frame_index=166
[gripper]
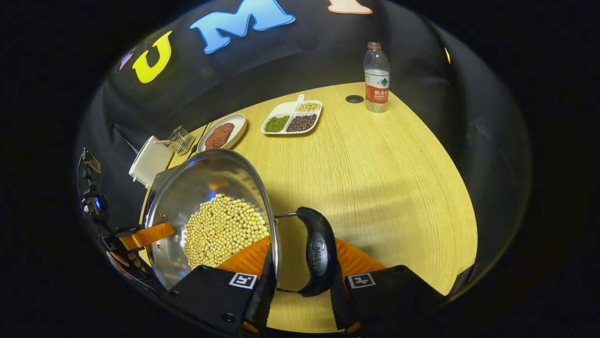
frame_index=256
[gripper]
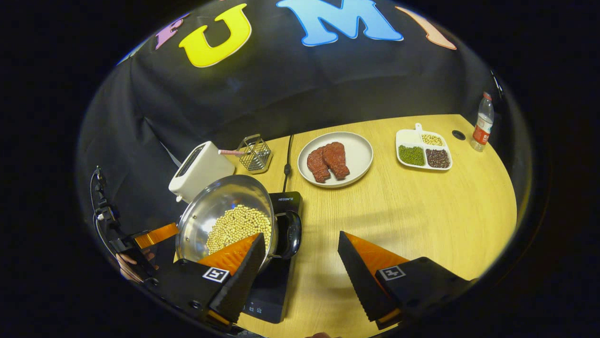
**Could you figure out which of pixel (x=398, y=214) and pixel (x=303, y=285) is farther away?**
Pixel (x=398, y=214)

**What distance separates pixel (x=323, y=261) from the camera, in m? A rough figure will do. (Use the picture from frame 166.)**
0.08 metres

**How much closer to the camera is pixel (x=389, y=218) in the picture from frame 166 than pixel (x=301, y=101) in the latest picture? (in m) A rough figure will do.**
0.29 metres

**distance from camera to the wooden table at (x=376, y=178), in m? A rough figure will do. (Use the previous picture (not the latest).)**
0.24 metres

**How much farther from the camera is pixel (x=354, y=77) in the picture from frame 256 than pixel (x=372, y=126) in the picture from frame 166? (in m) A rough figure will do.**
0.07 metres

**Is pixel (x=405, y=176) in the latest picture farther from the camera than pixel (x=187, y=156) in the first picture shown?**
No

